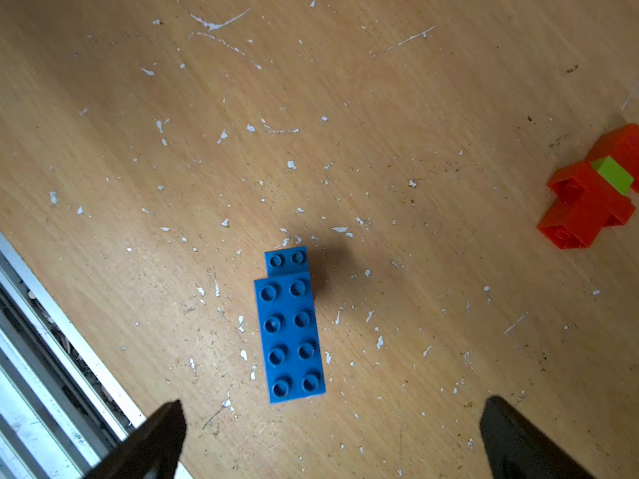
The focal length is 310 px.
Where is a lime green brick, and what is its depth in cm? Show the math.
Position in the image: (606, 166)
Endpoints: (597, 158), (629, 187)
Span in pixels = sqrt((629 - 597)^2 + (187 - 158)^2) = 43 px
Actual span: about 3.6 cm
Distance from the camera = focal length * actual span / span in pixels = 310 * 3.6 / 43 = 26.0 cm
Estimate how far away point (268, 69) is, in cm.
29.3
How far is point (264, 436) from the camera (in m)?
0.275
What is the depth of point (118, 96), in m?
0.283
